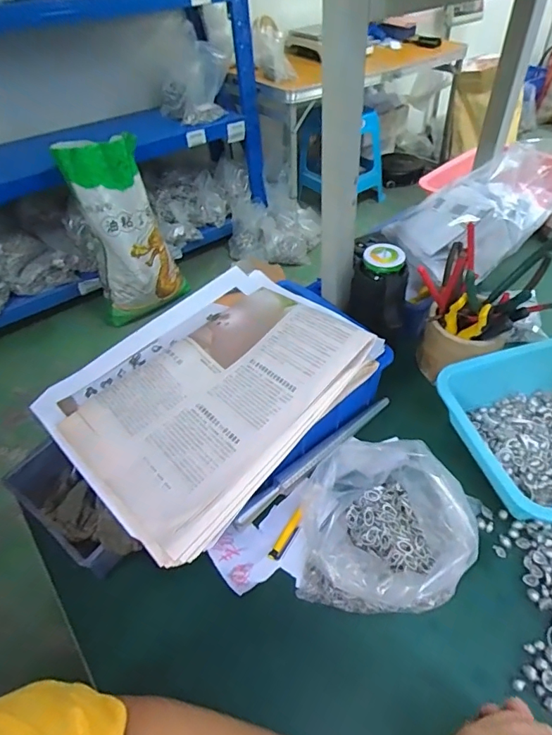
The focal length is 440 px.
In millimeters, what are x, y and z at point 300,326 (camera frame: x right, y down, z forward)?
(28, -48, 493)

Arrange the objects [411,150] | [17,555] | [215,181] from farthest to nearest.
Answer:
[411,150] > [215,181] > [17,555]

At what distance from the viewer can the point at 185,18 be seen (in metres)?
1.539

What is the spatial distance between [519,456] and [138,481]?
40.9cm

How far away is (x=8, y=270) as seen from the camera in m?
1.866

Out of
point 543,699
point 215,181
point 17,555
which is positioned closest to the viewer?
point 543,699

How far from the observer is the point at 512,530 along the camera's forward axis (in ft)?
1.475

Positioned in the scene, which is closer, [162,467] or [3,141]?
[162,467]

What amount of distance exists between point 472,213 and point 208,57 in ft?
4.781

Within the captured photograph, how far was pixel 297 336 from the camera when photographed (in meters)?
0.489

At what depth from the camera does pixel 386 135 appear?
226.2 cm

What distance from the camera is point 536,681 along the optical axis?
0.371m

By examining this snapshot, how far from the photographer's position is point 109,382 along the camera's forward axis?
507mm

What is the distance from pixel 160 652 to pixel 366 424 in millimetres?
309

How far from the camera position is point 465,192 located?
0.572 metres

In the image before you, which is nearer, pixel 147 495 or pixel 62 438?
pixel 147 495

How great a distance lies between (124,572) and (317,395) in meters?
0.257

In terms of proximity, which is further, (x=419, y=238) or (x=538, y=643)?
(x=419, y=238)

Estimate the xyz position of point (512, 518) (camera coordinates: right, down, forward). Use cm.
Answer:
(24.6, 15.6, 45.6)

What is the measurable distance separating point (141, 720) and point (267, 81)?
71.97 inches

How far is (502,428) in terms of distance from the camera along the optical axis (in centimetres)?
51.8

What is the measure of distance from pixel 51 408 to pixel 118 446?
0.092 metres

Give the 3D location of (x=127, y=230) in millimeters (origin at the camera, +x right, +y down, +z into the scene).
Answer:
(-510, -475, 1515)
